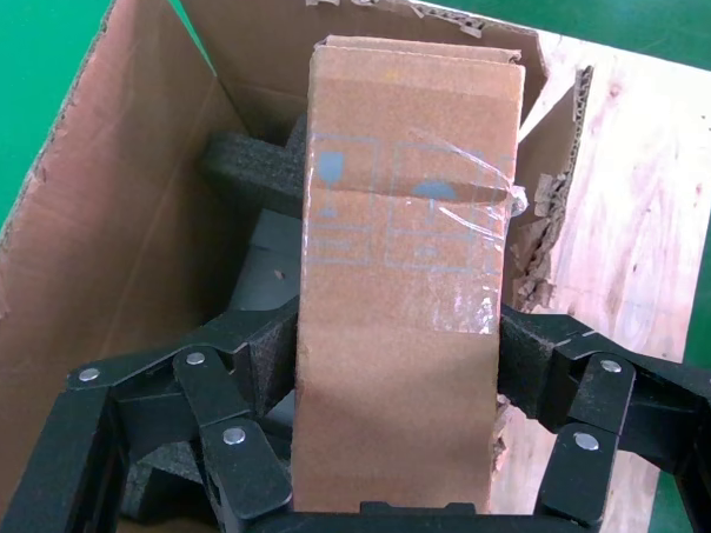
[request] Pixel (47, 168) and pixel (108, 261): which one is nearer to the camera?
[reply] Pixel (47, 168).
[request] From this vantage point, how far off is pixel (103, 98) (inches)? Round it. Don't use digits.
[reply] Thirteen inches.
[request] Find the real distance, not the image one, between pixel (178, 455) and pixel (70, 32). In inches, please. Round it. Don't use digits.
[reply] Nineteen inches.
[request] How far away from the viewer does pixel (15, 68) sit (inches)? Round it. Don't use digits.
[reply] Twenty-three inches.
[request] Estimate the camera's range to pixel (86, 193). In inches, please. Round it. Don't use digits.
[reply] Fourteen inches.
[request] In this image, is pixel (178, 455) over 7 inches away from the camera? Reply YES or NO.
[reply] YES.
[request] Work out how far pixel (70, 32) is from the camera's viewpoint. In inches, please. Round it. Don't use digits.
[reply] Twenty-three inches.
